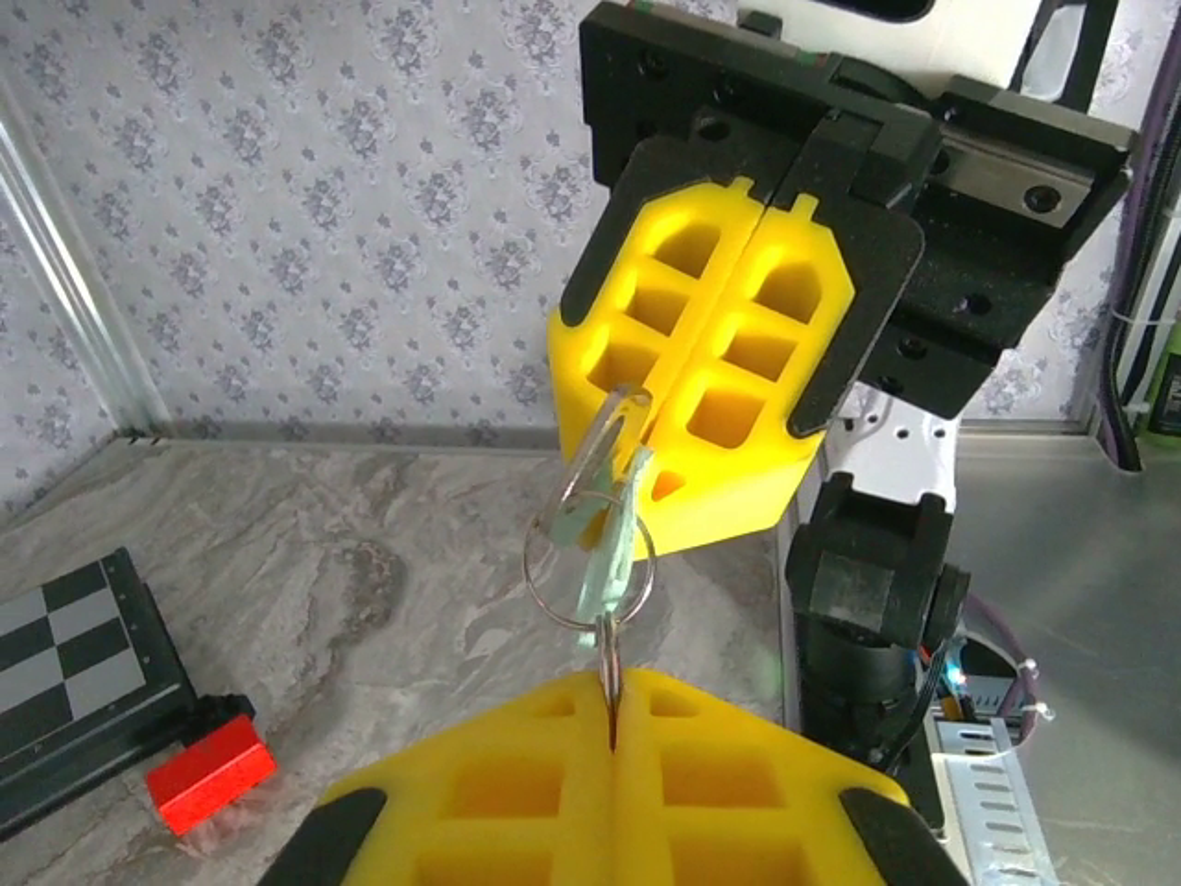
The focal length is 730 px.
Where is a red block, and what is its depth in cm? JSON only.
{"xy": [211, 774], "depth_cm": 41.0}
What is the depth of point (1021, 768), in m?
0.41
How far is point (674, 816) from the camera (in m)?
0.06
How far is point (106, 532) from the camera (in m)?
0.66
